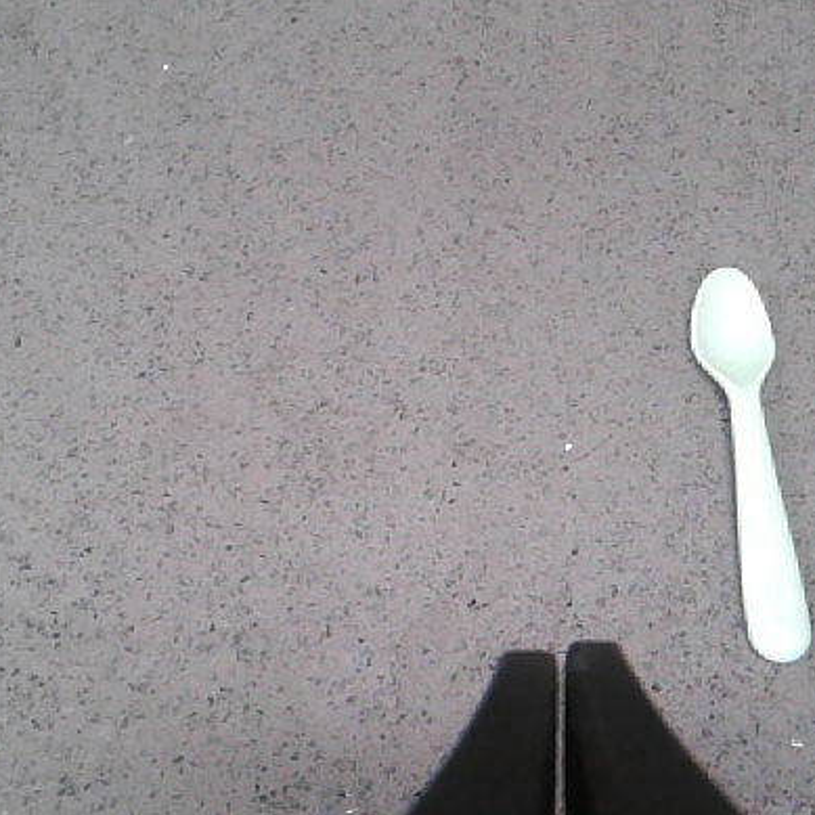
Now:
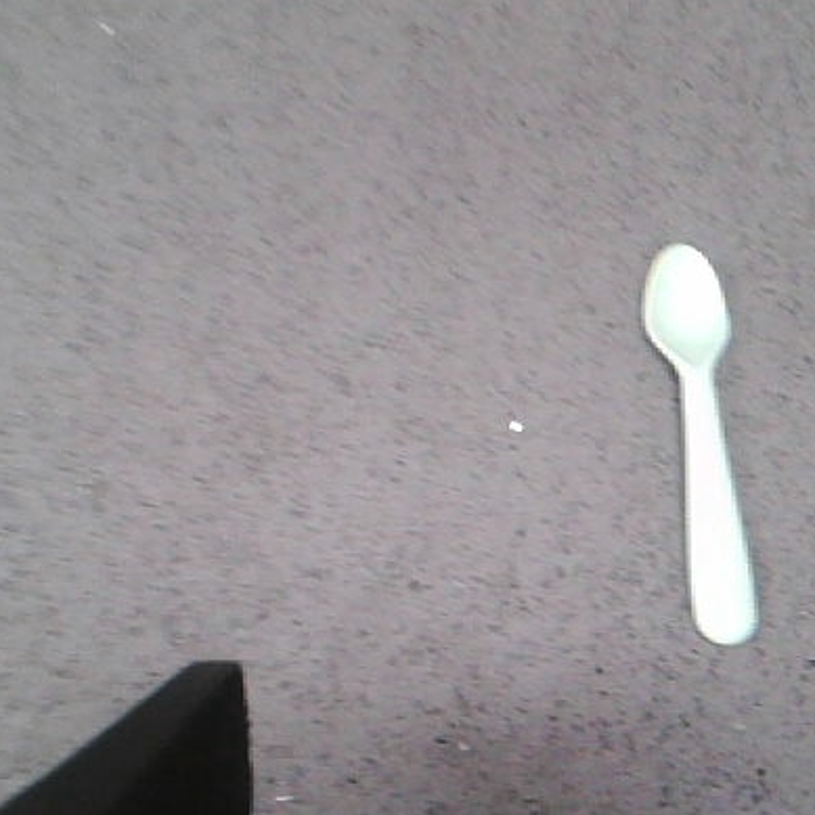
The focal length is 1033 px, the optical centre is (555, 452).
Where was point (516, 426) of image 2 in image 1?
[568, 447]
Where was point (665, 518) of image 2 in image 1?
[717, 537]
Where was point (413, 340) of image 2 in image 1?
[467, 364]
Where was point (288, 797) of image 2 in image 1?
[357, 809]
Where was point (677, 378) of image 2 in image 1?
[726, 398]
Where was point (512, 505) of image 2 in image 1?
[566, 525]
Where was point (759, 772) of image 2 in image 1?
out of view
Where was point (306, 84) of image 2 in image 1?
[359, 117]
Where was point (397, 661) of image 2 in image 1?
[457, 679]
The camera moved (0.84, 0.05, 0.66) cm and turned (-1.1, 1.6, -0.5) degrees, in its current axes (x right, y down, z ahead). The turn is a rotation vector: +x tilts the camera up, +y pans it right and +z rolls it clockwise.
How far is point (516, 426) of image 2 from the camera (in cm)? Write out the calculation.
Match in image 1: (568, 447)
Lens distortion: small
Corrected for the turn = (568, 447) rotated by (1.1, -1.6, 0.5) degrees = (539, 427)
Parallax in x = 539 - 516 = 23 px
Pixels from centre = 539 - 555 = -16 px
Depth = (focal length * move right - pixels from centre * move ahead) / parallax = (1033 * 0.84 - (-16) * 0.66) / 23 = (867.72 - (-10.56)) / 23 = 878.28 / 23 = 38.2 cm
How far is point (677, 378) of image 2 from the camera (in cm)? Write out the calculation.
Match in image 1: (726, 398)
Lens distortion: small
Corrected for the turn = (726, 398) rotated by (1.1, -1.6, 0.5) degrees = (697, 380)
Parallax in x = 697 - 677 = 20 px
Pixels from centre = 697 - 555 = 142 px
Depth = (focal length * move right - pixels from centre * move ahead) / parallax = (1033 * 0.84 - 142 * 0.66) / 20 = (867.72 - 93.72) / 20 = 774 / 20 = 38.7 cm
